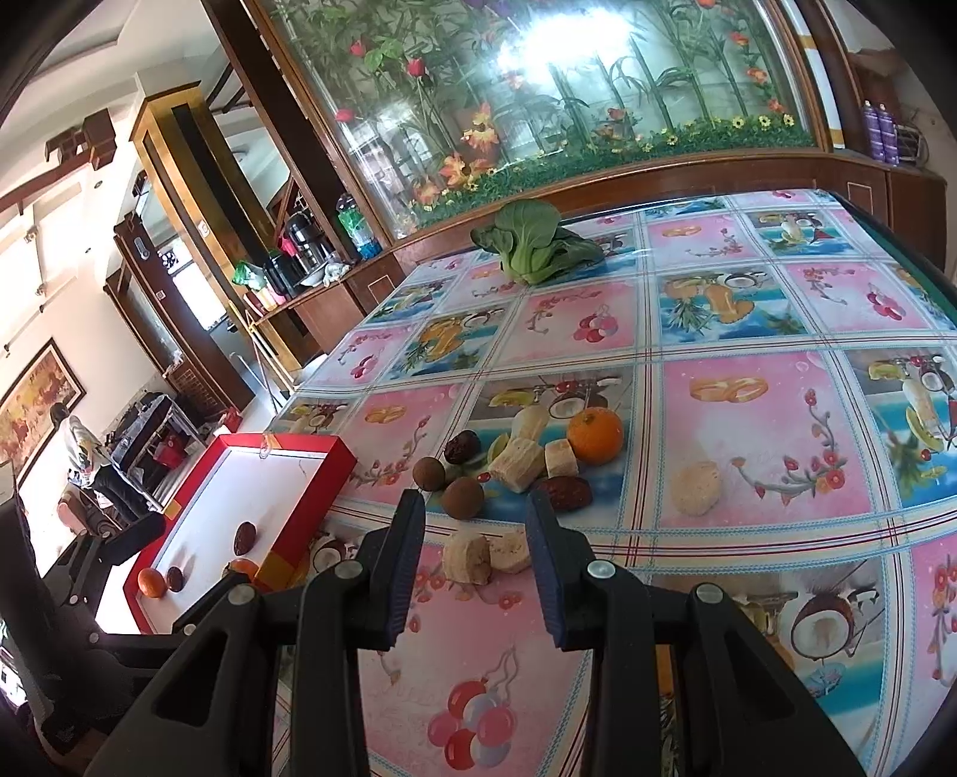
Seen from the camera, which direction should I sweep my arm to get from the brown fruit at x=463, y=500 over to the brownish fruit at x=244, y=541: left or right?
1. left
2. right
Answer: 1.
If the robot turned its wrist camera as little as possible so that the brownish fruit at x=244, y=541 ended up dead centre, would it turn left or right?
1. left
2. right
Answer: 1.
